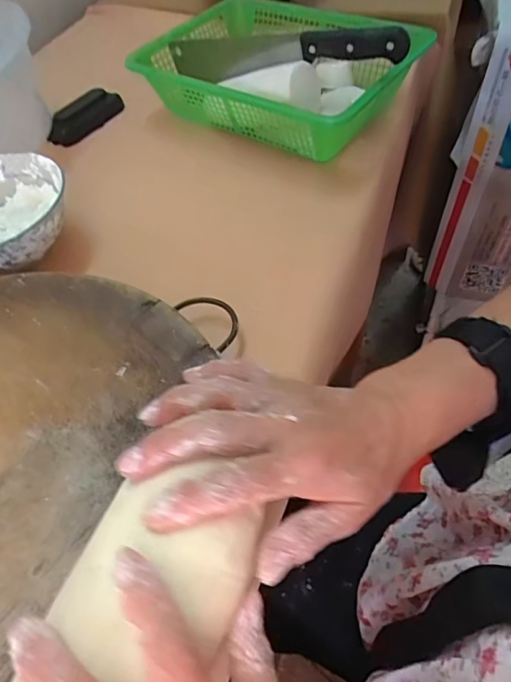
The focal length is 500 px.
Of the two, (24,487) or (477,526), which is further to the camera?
(477,526)

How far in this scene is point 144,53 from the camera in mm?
596

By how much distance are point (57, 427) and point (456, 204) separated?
0.719 metres

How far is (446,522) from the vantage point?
43.1 cm

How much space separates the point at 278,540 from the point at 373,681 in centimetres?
19.2

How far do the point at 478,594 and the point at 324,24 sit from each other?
66.3cm

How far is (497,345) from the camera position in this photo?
0.287 m

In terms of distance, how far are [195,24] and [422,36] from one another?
1.060 feet

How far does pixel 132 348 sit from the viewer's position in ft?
1.201

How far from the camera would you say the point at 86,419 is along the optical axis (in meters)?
0.332

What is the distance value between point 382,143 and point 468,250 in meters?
0.285

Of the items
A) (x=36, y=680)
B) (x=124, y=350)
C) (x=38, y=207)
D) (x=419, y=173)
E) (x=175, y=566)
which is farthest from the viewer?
(x=419, y=173)

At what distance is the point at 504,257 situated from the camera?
842mm

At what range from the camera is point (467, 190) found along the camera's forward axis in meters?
0.767

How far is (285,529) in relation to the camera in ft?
0.776

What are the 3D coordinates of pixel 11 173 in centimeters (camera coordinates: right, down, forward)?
(-24.9, -17.1, 50.8)

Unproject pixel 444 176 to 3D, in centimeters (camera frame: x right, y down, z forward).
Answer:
(31.9, -27.9, 84.2)

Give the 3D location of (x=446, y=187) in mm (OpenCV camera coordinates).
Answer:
(329, -265, 859)

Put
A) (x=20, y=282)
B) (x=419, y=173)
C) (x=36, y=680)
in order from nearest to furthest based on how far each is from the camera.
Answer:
(x=36, y=680), (x=20, y=282), (x=419, y=173)

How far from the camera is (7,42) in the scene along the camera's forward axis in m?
0.550

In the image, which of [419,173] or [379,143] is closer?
[379,143]

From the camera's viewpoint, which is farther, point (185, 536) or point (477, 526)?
point (477, 526)

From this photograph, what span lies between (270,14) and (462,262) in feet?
1.670
